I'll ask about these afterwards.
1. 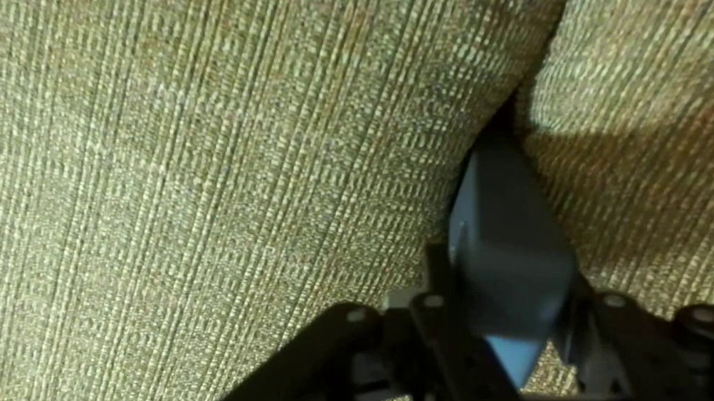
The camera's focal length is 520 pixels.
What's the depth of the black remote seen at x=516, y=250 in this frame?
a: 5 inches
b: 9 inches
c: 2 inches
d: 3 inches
a

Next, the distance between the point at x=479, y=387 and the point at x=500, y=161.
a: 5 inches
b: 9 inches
a

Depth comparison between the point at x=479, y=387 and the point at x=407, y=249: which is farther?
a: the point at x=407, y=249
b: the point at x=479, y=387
a

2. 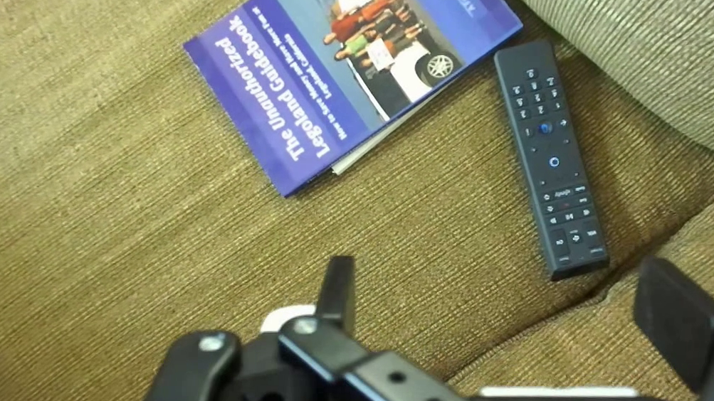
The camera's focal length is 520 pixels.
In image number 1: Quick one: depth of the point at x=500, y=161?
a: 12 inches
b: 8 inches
b

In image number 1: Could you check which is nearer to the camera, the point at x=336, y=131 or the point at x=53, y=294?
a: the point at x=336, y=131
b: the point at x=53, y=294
a

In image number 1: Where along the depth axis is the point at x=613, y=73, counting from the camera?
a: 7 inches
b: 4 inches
a

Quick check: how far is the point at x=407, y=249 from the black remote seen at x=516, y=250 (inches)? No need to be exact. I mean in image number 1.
4 inches

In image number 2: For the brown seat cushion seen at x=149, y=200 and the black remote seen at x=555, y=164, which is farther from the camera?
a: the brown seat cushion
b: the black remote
a

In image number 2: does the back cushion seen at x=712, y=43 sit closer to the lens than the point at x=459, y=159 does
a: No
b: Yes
b

